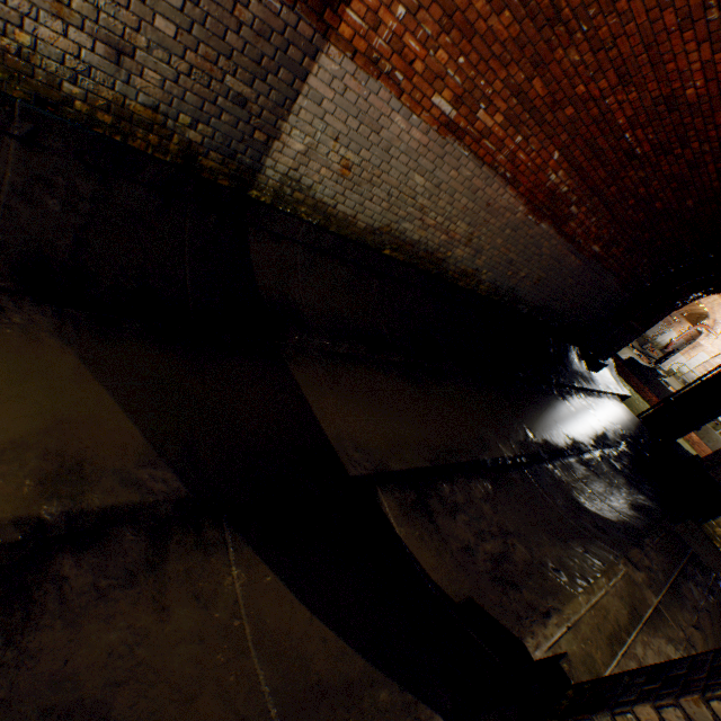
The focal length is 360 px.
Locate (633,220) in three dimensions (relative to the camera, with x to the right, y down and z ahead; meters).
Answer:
(5.10, -2.62, 6.73)

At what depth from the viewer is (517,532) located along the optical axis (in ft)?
11.3

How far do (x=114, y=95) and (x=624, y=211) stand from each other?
7585 mm

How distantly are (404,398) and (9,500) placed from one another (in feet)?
11.1

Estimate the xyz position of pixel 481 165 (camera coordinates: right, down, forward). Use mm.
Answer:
(1577, -2546, 4695)

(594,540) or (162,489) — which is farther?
(594,540)

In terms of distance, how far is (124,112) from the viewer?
9.89 ft

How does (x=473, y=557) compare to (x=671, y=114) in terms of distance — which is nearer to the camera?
(x=473, y=557)

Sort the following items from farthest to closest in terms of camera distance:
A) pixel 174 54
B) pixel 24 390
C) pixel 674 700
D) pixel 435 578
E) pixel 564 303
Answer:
pixel 564 303, pixel 174 54, pixel 435 578, pixel 24 390, pixel 674 700

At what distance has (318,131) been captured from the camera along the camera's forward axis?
368 centimetres

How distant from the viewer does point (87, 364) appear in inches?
94.0

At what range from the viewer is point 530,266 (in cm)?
684

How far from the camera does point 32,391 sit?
2.09 metres

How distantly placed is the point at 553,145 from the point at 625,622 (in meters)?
5.37

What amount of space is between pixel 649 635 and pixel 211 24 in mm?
6094

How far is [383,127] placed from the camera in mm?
3885

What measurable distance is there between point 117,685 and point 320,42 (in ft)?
14.5

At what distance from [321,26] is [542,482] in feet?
17.3

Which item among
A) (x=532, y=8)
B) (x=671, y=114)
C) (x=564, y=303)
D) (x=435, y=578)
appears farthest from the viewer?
(x=564, y=303)

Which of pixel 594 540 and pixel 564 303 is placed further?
pixel 564 303

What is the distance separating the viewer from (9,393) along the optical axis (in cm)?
202

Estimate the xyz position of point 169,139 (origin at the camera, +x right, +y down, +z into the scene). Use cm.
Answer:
(-173, -201, 327)

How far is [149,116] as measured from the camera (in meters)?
3.10
